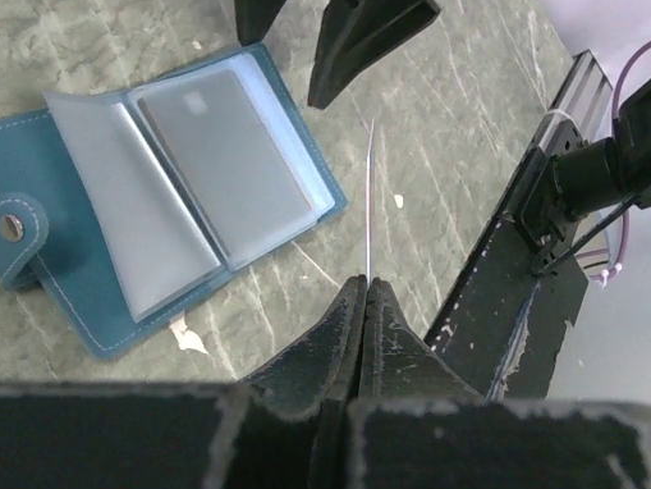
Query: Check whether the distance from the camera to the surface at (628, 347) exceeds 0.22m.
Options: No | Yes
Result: Yes
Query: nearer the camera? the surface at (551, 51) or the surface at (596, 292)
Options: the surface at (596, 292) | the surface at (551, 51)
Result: the surface at (596, 292)
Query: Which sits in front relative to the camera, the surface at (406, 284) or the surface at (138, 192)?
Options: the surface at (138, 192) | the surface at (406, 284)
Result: the surface at (138, 192)
